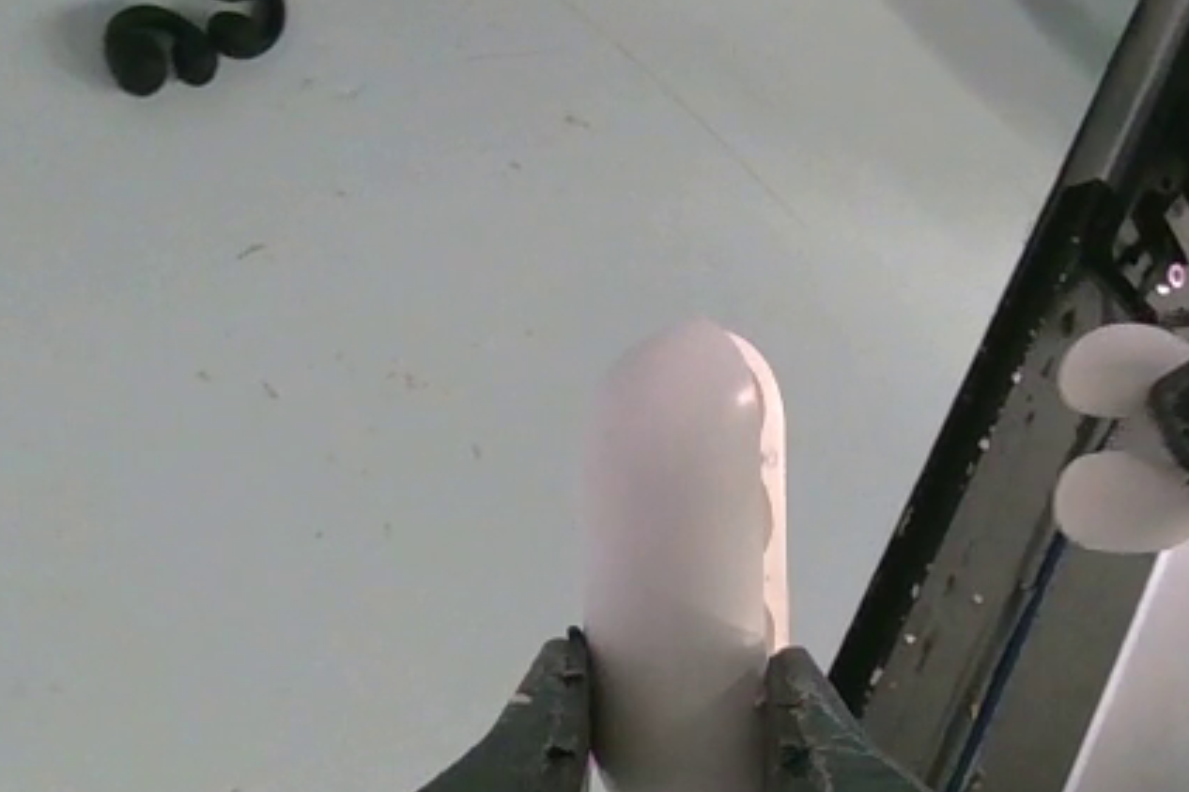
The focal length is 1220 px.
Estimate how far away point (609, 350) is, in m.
0.39
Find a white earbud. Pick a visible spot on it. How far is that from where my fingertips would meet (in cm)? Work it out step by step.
Where the fingertips would meet: at (691, 676), depth ≈ 14.9 cm
White earbud: at (683, 534), depth ≈ 13.7 cm
Ahead = object depth − fingertip depth = 13.7 − 14.9 = -1.2 cm
Right of the fingertips ≈ -0.1 cm
Down from the fingertips ≈ -1.8 cm
Straight-line distance = √(ahead² + right² + down²) = √((-1.2)² + (-0.1)² + (-1.8)²) = 2.2 cm
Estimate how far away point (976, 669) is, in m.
0.49
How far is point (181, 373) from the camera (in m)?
0.32
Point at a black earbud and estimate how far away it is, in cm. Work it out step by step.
Location: (153, 38)
Opposite edges: (105, 57), (208, 39)
Apparent size = √((208 − 105)² + (57 − 39)²) = 105 px
Physical size ≈ 2.5 cm
Distance from the camera = focal length × physical size ÷ apparent size = 1220 × 2.5 ÷ 105 = 29.0 cm
